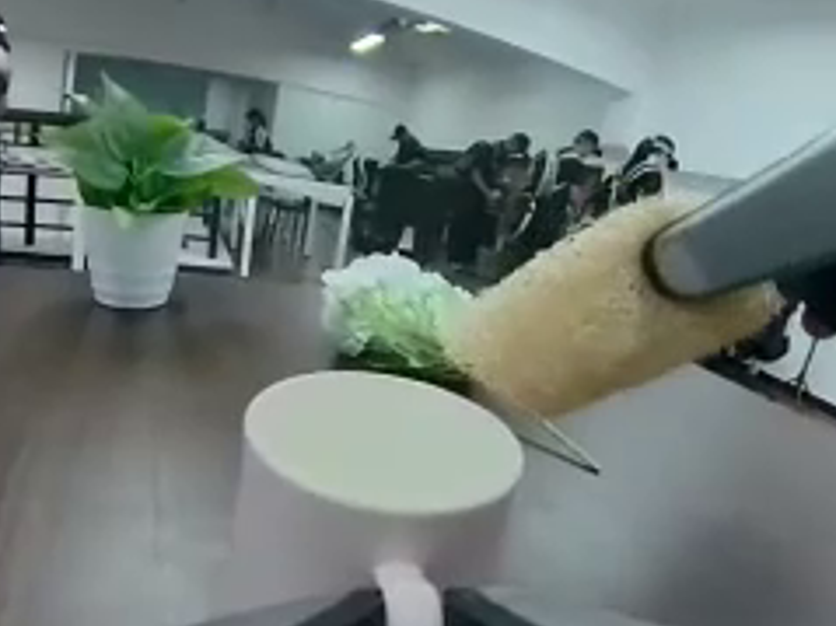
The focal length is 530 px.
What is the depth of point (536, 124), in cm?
467.4
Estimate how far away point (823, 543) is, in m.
0.286
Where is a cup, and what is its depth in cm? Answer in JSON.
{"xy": [372, 477], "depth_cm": 12.2}
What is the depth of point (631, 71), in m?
4.113
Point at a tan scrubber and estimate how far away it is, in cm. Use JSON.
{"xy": [575, 326], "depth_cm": 16.8}
